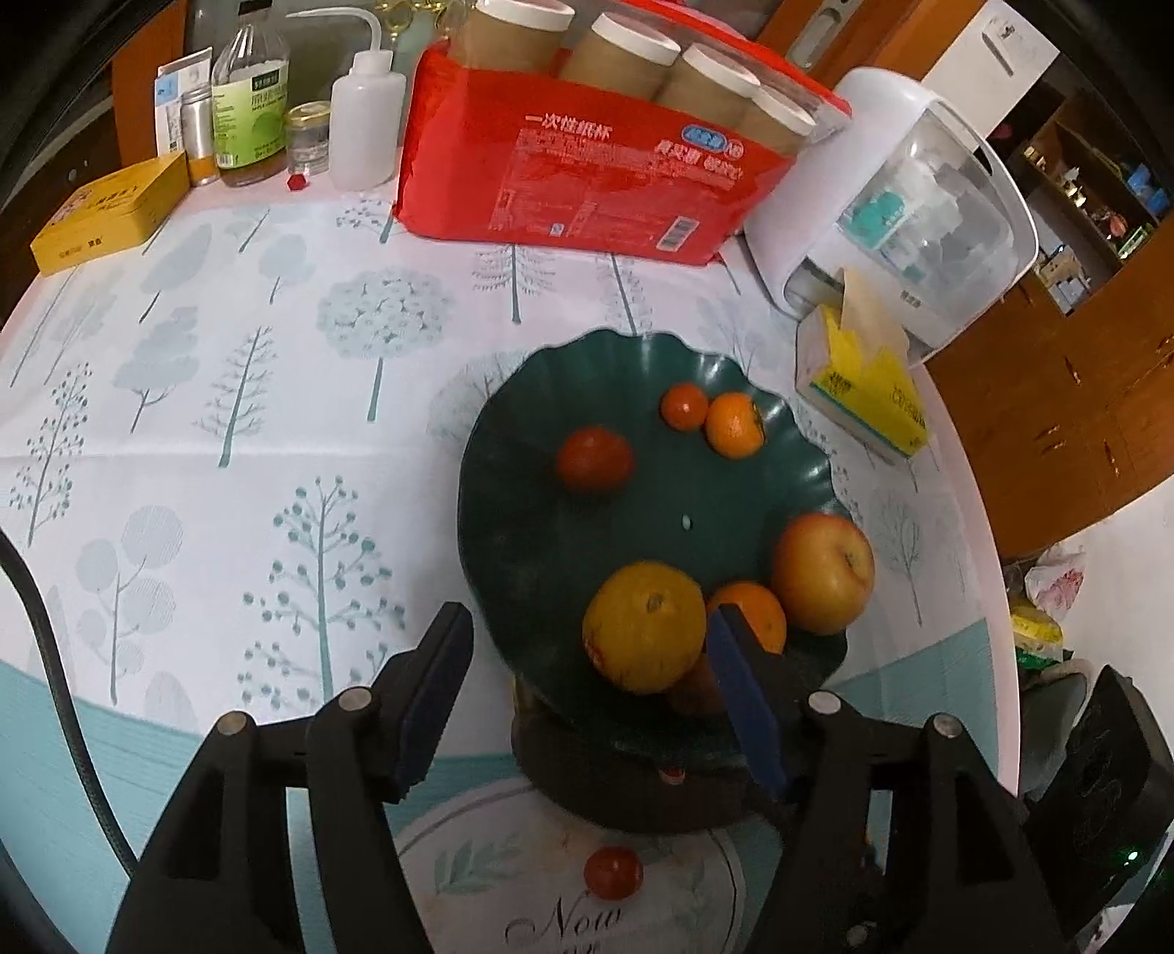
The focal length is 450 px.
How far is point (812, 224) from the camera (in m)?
0.30
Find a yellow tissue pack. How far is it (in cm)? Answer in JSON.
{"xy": [866, 388], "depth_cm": 31.0}
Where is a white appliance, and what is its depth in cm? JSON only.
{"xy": [902, 219], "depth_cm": 31.5}
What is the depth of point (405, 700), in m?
0.07
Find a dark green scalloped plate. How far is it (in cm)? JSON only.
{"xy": [513, 514], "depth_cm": 20.3}
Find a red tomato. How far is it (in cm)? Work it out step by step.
Position in the image: (594, 458)
Edges: (556, 462), (633, 455)
Span in pixels = sqrt((633 - 556)**2 + (462 - 455)**2) = 77 px
Physical span ~ 3.7 cm
Depth = focal length * physical span / span in pixels = 450 * 3.7 / 77 = 21.6 cm
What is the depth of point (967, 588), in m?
0.34
